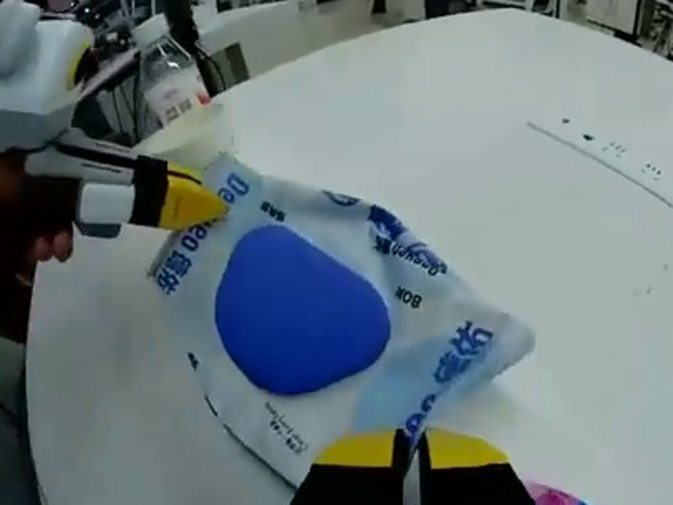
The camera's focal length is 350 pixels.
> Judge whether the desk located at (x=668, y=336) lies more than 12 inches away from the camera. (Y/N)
N.
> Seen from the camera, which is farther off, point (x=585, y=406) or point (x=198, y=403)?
Point (x=198, y=403).
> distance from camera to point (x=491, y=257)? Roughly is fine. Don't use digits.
Eight inches.
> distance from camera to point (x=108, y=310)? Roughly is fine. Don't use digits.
Ten inches.
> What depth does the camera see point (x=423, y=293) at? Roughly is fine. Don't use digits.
Six inches.
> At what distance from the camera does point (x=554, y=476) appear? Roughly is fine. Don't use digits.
Four inches.
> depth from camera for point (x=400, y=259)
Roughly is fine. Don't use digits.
Seven inches.
